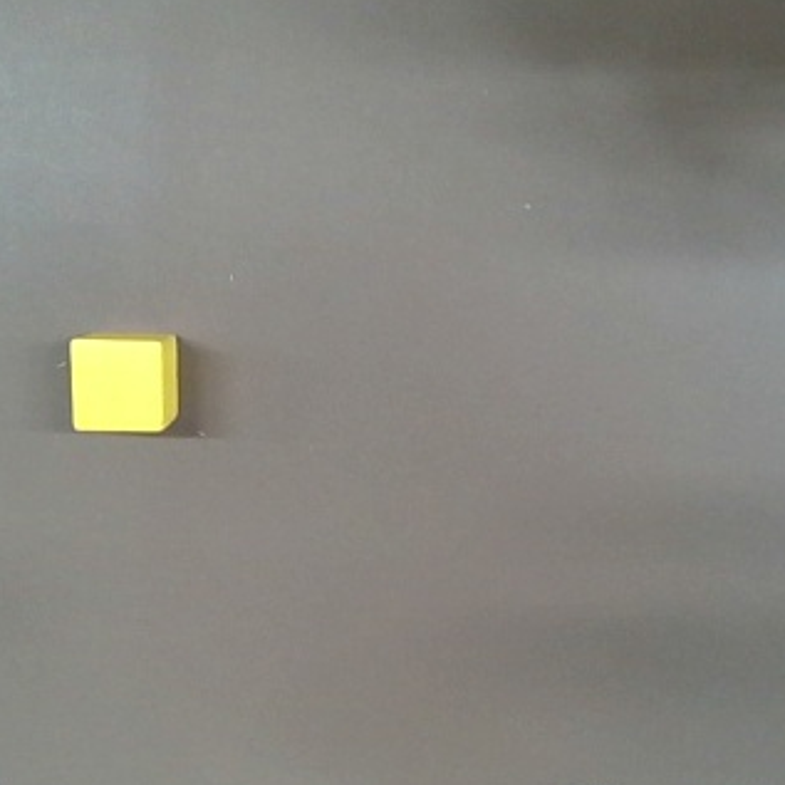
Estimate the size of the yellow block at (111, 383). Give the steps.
Physical size ≈ 5.4 cm
Edge pixels: (73, 383), (177, 383)
Size in the image = 177 − 73 = 104 px
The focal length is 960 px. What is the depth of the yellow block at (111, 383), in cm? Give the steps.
Distance = focal length × physical size ÷ size in the image = 960 × 5.4 ÷ 104 = 49.8 cm
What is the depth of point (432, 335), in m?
0.560
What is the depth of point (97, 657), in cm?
59.9
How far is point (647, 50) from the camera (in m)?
0.528
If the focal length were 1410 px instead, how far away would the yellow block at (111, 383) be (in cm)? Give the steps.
Distance = focal length × physical size ÷ size in the image = 1410 × 5.4 ÷ 104 = 73.2 cm
